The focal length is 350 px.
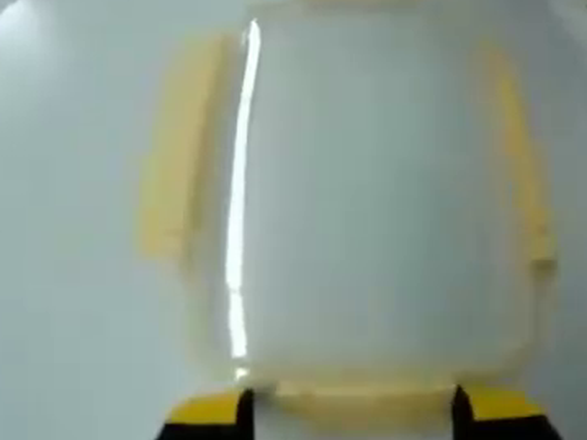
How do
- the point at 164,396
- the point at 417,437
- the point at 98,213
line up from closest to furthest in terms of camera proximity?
1. the point at 417,437
2. the point at 164,396
3. the point at 98,213

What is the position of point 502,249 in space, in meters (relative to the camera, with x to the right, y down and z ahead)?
(0.083, 0.011, 0.119)

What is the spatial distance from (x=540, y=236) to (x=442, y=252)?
4.7 centimetres

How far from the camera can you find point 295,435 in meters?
0.113

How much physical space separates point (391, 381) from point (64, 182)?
19.7 cm

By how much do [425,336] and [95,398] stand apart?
0.504ft

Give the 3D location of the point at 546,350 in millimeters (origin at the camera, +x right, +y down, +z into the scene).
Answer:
(101, 53, 104)

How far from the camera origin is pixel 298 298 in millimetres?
128

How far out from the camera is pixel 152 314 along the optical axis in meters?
0.137

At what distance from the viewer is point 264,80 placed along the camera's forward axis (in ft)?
0.528

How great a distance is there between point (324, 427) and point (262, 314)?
50mm

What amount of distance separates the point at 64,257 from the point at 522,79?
25.9 cm

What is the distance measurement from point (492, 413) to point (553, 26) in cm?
22.7

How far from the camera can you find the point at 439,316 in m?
0.117

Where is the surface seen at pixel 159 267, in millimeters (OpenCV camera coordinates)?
(-59, 20, 142)

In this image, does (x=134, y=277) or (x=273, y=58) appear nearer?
(x=134, y=277)

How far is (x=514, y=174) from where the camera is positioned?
127 millimetres

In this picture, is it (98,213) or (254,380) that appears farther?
(98,213)

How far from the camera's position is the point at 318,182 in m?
0.140

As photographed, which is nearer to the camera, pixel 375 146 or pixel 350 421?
pixel 350 421

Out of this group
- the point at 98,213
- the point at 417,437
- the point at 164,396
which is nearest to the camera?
the point at 417,437

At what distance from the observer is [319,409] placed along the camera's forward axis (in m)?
0.115

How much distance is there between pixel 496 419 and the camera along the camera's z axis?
69 millimetres
